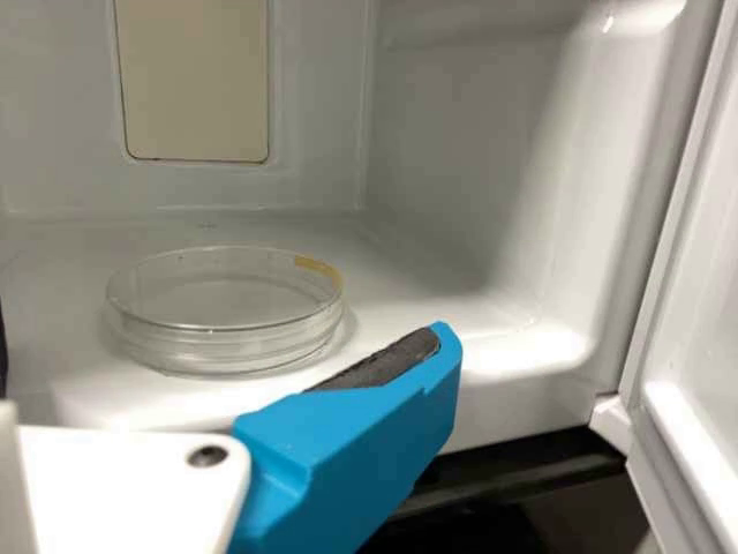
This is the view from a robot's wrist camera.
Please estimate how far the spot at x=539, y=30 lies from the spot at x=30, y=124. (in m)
0.328 metres
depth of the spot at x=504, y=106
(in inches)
10.3 inches
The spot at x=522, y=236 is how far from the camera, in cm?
24.8 centimetres
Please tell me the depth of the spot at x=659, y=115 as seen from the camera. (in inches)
7.1 inches
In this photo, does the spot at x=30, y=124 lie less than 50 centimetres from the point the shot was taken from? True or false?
true
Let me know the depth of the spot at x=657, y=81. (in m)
0.178 metres
